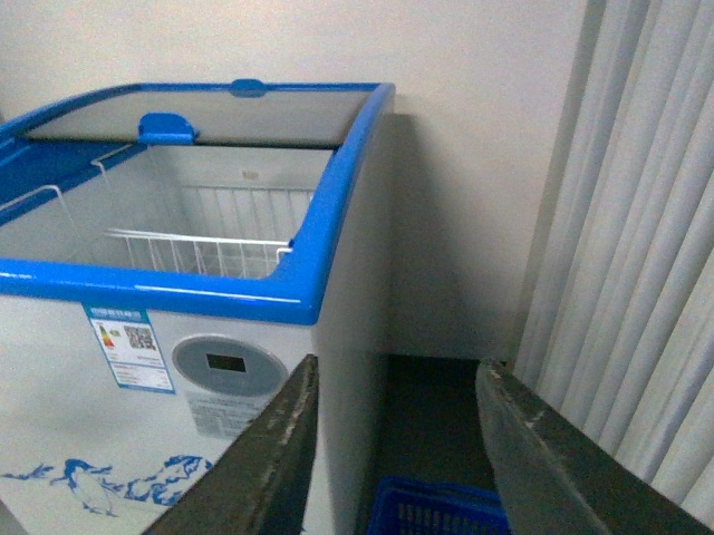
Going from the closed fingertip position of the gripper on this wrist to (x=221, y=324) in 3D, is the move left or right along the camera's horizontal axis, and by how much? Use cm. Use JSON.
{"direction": "left", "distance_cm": 12.8}

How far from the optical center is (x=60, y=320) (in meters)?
0.433

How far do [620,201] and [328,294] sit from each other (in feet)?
1.353

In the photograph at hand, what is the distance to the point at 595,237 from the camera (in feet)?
2.055

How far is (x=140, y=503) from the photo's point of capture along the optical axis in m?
0.600

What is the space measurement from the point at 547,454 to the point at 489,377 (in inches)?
0.95

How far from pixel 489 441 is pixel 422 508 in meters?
0.797

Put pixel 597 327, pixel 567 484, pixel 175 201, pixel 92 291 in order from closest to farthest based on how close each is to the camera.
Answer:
1. pixel 567 484
2. pixel 92 291
3. pixel 597 327
4. pixel 175 201

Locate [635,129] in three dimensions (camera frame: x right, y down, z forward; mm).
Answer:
(335, -173, 530)

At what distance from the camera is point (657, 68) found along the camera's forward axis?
0.492 metres

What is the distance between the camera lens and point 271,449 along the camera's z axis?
6.9 cm

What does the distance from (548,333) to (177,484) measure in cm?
66.3

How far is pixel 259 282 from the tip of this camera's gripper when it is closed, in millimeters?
300

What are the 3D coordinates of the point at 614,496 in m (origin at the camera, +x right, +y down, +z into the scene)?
(0.036, 0.031, 0.061)

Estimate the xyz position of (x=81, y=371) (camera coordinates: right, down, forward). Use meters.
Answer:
(-0.293, 0.105, 0.469)

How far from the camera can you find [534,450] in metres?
0.073

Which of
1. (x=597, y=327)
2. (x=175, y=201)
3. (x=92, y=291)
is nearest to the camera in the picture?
(x=92, y=291)

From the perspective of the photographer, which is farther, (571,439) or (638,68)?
(638,68)

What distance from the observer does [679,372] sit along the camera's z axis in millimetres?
450

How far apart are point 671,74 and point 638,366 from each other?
1.083 ft

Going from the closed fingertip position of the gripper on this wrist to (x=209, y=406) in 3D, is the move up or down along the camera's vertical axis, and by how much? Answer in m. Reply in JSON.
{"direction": "down", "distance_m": 0.116}

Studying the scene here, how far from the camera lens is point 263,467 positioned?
66mm

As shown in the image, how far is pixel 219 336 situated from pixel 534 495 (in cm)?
36.2

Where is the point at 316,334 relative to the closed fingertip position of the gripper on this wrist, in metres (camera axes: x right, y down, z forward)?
(-0.043, 0.031, 0.284)

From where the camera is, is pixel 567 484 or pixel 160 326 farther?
pixel 160 326

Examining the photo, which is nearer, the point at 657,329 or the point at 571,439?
the point at 571,439

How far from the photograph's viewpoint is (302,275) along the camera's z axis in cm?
38.8
